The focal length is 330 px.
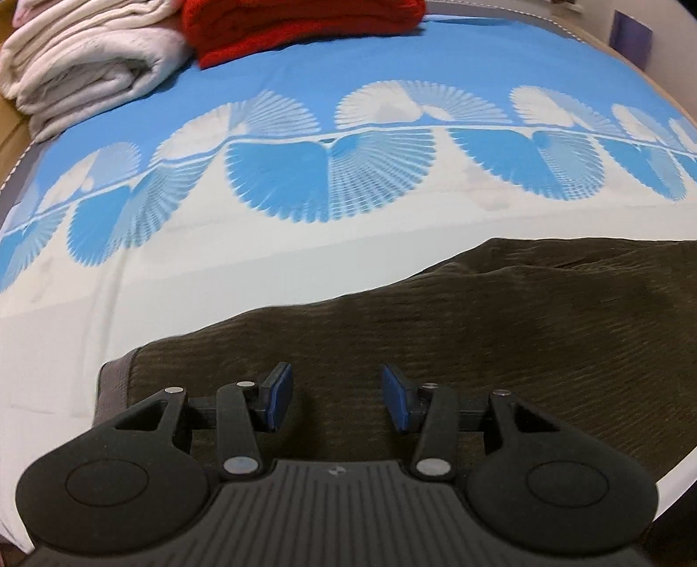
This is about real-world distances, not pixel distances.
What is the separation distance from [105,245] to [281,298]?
263 mm

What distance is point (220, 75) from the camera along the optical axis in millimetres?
563

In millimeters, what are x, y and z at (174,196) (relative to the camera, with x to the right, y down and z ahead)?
(-220, -112, 364)

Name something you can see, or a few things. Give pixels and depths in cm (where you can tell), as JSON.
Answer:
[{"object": "bed sheet", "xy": [304, 70], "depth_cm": 53.2}, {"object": "folded white blanket", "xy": [84, 62]}]

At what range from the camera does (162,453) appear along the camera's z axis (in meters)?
0.06

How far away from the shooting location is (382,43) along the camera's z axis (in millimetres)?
603

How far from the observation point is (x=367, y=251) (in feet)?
1.01

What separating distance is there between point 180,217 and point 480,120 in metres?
0.44

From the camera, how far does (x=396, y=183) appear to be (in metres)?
0.35

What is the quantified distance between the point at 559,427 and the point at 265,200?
1.127ft

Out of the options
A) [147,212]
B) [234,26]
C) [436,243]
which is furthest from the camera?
[234,26]

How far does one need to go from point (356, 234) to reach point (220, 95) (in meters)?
0.44

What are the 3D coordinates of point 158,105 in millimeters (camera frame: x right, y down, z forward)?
(-398, -378, 530)

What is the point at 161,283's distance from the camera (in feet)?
0.98

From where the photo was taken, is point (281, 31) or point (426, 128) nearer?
point (426, 128)

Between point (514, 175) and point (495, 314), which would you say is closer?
point (495, 314)

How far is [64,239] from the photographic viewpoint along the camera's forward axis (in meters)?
0.35

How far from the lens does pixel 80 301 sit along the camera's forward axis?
0.959 ft
